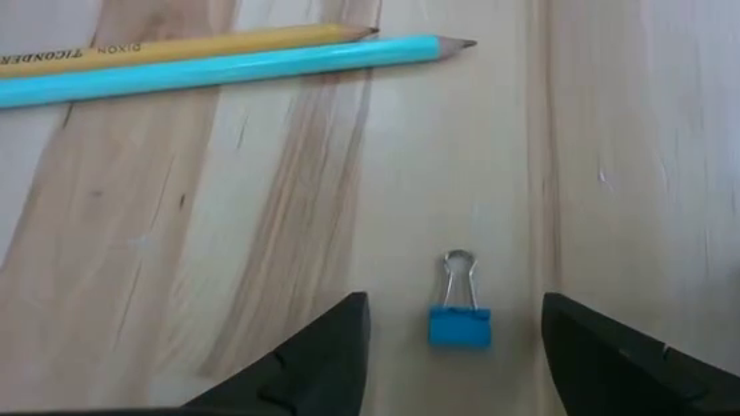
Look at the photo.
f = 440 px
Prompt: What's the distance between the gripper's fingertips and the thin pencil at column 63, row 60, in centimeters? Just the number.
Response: 13.3

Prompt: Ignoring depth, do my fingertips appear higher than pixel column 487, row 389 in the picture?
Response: yes

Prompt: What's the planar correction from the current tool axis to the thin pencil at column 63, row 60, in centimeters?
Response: left: 11.3; up: 6.0

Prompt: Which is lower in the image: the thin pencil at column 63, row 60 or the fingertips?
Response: the fingertips

